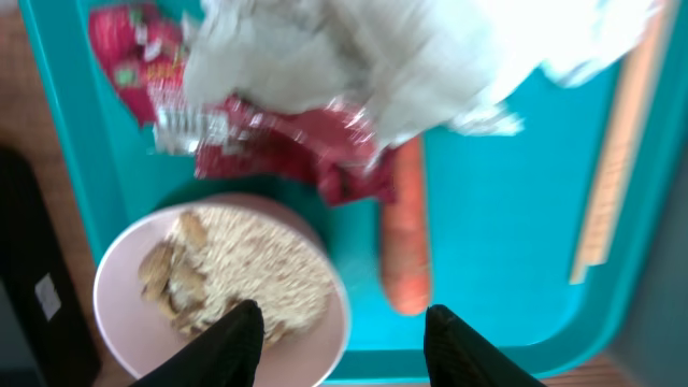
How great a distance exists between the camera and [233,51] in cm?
12.1

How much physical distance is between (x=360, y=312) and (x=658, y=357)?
167mm

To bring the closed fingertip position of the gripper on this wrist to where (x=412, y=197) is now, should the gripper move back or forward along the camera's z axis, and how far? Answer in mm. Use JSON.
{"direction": "forward", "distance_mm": 73}

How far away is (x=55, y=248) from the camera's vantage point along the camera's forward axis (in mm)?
201

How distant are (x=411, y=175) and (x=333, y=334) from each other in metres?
0.089

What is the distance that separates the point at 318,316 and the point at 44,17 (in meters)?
0.192

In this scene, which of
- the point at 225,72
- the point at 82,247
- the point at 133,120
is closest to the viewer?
the point at 225,72

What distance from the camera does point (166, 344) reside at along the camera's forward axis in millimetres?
190

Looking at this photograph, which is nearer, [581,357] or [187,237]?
[187,237]

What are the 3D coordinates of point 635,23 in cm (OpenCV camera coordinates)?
(11.2, -6.6, 13.4)

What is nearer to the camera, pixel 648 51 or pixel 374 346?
pixel 648 51

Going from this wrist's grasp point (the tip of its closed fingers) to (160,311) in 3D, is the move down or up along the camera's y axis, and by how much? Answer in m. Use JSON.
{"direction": "down", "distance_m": 0.031}

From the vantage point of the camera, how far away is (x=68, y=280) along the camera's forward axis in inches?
8.21

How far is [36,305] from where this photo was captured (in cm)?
18.3

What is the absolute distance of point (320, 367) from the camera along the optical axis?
176 mm

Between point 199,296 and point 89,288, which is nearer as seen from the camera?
point 199,296

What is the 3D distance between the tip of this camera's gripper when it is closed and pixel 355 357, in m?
0.153

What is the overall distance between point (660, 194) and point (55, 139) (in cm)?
32.1

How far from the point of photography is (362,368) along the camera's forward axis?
0.225 metres

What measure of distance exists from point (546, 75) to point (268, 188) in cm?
15.4

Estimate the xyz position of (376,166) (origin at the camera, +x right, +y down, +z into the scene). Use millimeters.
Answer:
(14, -13, 154)

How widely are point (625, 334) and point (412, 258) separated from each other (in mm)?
151

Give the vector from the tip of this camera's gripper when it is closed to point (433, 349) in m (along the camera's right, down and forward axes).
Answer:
(0.023, 0.005, -0.008)

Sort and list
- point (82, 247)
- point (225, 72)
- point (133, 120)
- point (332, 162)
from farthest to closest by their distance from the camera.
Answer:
point (82, 247) → point (133, 120) → point (332, 162) → point (225, 72)

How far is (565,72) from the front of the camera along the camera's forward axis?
0.519 feet

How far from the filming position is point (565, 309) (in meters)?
0.221

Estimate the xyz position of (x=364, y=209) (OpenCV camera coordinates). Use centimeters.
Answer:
(1.1, 0.8, 19.7)
